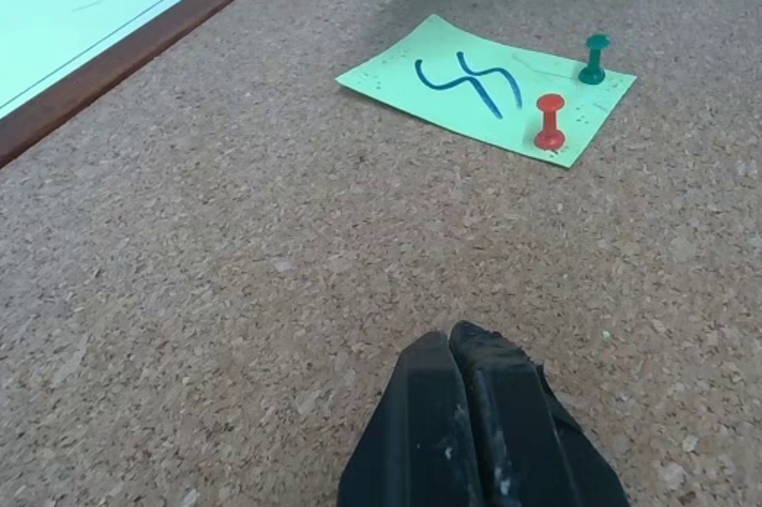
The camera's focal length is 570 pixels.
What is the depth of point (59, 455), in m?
0.099
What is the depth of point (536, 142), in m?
0.149
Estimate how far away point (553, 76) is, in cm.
17.2
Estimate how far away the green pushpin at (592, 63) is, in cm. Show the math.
True size ~ 1.4 cm
Edge pixels: (590, 84), (597, 33)
Size in the image = sqrt((597 - 590)**2 + (84 - 33)**2) = 51 px
Distance = focal length * true size / size in the image = 570 * 1.4 / 51 = 15.6 cm
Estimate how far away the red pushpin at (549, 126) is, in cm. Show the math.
True size ~ 1.4 cm
Edge pixels: (549, 94), (549, 149)
Size in the image = 149 - 94 = 55 px
Distance = focal length * true size / size in the image = 570 * 1.4 / 55 = 14.5 cm
